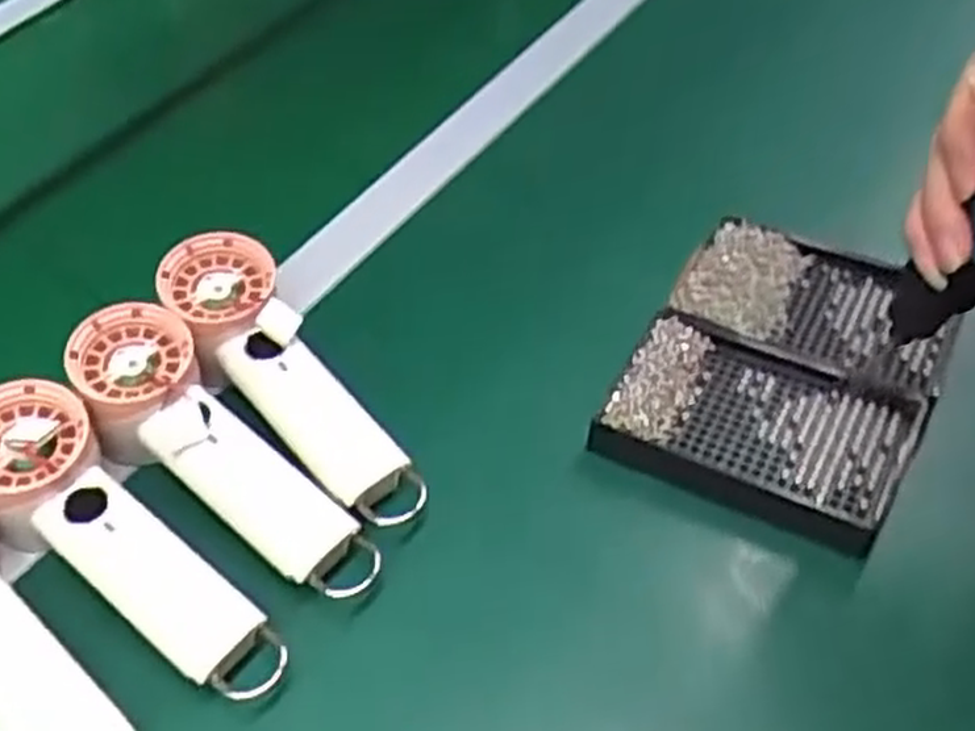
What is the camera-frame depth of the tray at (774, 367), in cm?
52.2
